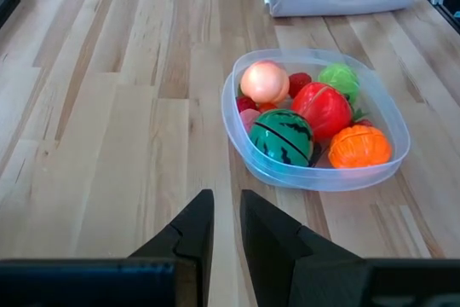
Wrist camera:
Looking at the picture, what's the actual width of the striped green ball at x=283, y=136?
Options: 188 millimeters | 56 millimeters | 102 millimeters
56 millimeters

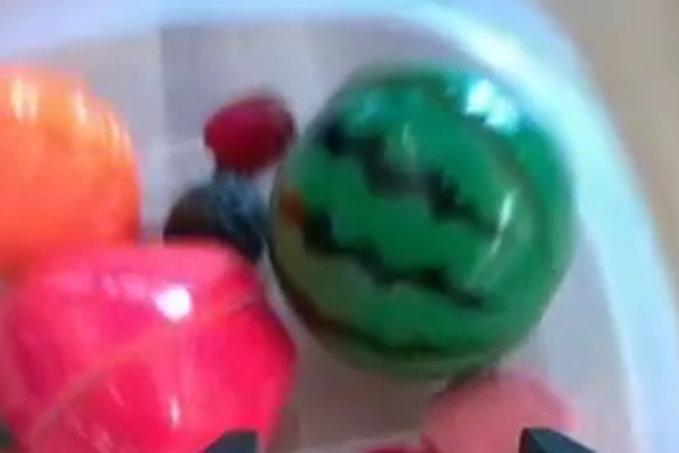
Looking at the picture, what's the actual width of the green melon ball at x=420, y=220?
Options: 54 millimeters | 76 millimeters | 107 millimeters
54 millimeters

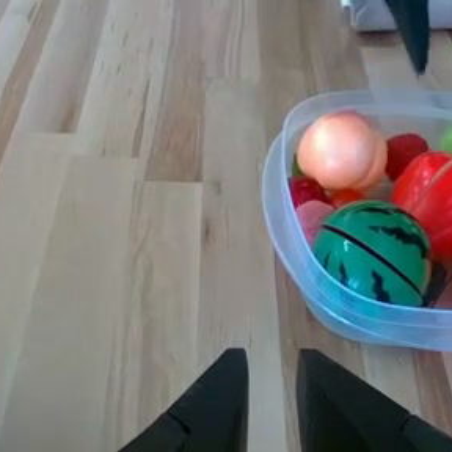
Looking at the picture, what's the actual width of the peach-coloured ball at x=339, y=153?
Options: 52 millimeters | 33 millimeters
52 millimeters

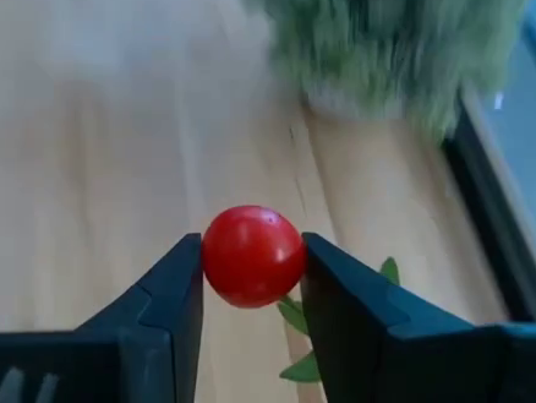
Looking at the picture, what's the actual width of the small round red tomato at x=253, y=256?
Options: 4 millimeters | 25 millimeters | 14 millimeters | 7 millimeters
25 millimeters

